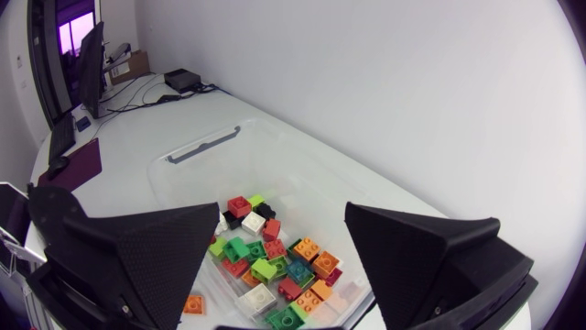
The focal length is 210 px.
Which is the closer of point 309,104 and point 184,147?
point 184,147

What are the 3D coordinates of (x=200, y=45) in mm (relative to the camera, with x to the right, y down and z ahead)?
(-405, -521, 840)

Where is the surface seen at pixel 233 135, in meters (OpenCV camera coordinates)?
(-0.079, -0.029, 0.312)

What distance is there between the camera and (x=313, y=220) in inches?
11.53

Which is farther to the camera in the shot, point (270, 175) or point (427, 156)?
point (427, 156)

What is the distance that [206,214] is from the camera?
0.288 ft

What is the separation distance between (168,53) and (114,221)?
5.065 feet

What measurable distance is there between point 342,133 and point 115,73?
2.147m

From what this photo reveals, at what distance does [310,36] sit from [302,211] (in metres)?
0.420

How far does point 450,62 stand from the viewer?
276mm

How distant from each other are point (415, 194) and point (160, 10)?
173.0cm

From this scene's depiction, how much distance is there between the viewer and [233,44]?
0.682 m

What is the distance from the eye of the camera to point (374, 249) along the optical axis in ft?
0.241

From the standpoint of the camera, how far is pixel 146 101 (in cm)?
78.2

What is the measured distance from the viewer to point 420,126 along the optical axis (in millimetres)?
382

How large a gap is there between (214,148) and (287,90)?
383 millimetres

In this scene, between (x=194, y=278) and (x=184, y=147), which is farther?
(x=184, y=147)

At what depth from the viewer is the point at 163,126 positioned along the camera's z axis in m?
0.621

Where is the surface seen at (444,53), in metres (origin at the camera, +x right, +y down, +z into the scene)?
(0.306, -0.193, 0.276)

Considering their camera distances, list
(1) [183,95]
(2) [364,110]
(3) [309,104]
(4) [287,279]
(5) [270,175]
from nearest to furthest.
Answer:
(4) [287,279]
(5) [270,175]
(2) [364,110]
(3) [309,104]
(1) [183,95]

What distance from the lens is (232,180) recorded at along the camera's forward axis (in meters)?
0.348

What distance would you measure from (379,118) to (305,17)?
314 millimetres

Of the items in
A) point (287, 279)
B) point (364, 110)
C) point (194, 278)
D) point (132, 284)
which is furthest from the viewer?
point (364, 110)
